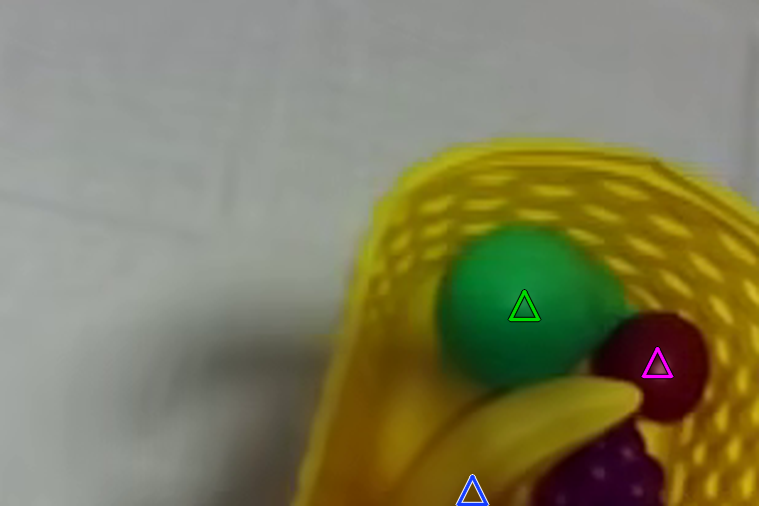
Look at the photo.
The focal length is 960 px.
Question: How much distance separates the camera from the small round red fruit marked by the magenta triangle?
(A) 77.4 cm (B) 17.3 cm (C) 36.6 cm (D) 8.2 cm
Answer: C

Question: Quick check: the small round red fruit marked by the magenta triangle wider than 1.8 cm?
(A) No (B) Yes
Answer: B

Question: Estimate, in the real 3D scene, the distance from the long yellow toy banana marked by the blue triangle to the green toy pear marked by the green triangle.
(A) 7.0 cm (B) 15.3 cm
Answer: A

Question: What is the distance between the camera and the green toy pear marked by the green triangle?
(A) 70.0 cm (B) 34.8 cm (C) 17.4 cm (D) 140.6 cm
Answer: B

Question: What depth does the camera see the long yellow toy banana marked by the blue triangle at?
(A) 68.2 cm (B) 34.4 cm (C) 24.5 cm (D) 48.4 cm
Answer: B

